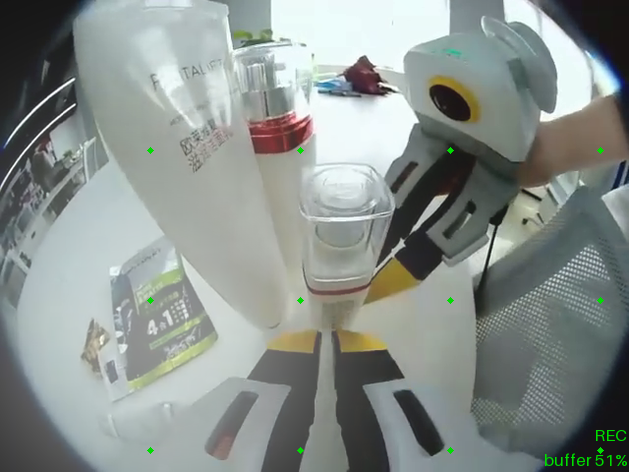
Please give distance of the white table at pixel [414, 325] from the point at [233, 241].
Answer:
They're about 15.0 cm apart.
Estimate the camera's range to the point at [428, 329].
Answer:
I'd estimate 14.1 cm.
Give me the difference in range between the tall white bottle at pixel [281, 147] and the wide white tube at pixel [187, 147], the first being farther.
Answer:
By about 4.6 cm.
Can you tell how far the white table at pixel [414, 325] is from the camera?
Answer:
The white table at pixel [414, 325] sits about 14.5 cm away.
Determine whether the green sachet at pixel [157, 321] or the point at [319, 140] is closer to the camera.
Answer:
The green sachet at pixel [157, 321].
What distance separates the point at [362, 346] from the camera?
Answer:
It's roughly 8.3 cm from the lens.
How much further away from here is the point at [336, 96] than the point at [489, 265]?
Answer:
The gap is 55.1 cm.
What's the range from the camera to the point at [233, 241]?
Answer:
That's 6.3 cm.
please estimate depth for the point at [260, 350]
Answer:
About 13.5 cm from the camera.
